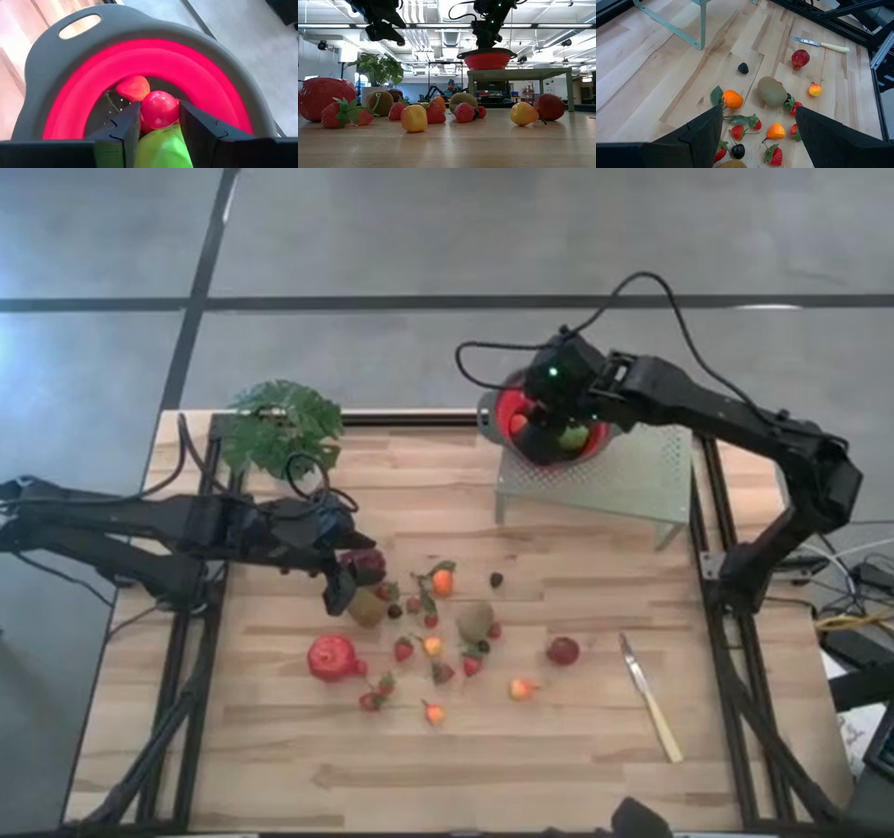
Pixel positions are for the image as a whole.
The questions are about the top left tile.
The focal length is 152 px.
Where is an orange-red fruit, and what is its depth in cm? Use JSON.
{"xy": [133, 87], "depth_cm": 16.1}
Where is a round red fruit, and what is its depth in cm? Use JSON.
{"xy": [158, 105], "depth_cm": 9.7}
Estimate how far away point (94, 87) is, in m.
0.14
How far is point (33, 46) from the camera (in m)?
0.10
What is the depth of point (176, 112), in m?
0.10
